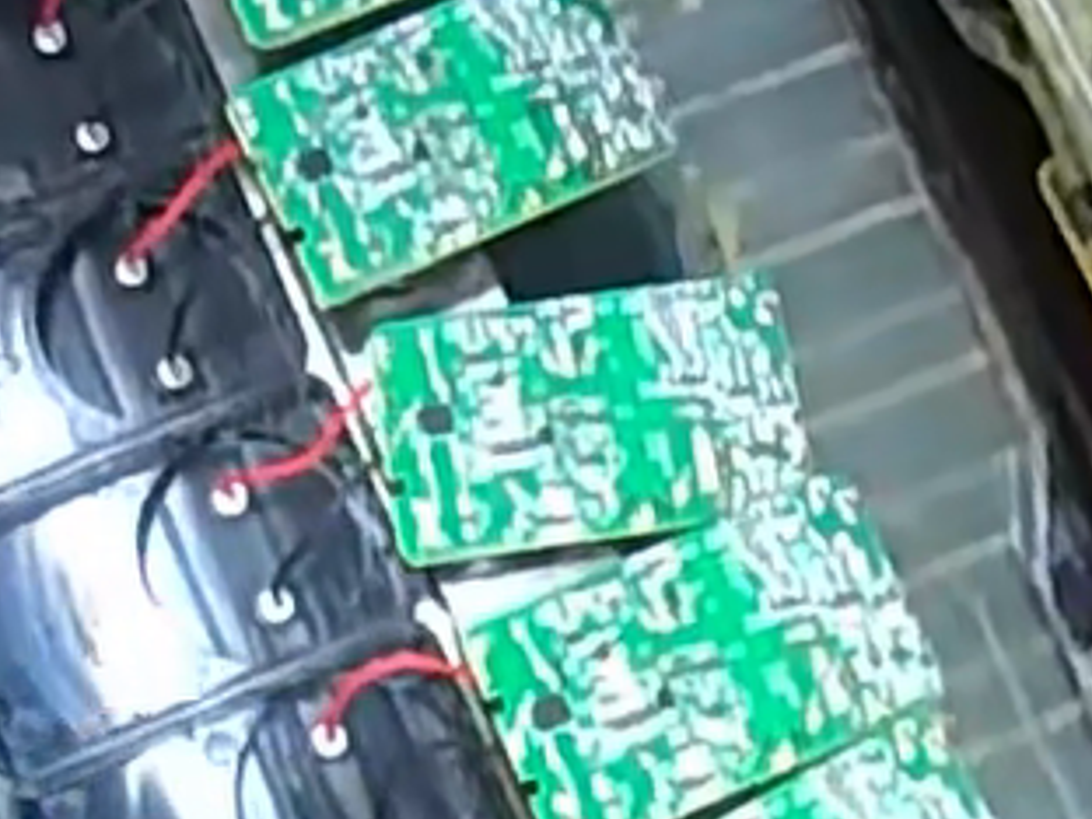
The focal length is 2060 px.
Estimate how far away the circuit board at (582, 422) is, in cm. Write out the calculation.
Endpoints: (367, 444), (797, 383)
Actual size ≈ 6.6 cm
Size in pixels = √((797 - 367)² + (444 - 383)²) = 434 px
Distance = focal length × actual size / size in pixels = 2060 × 6.6 / 434 = 31.3 cm
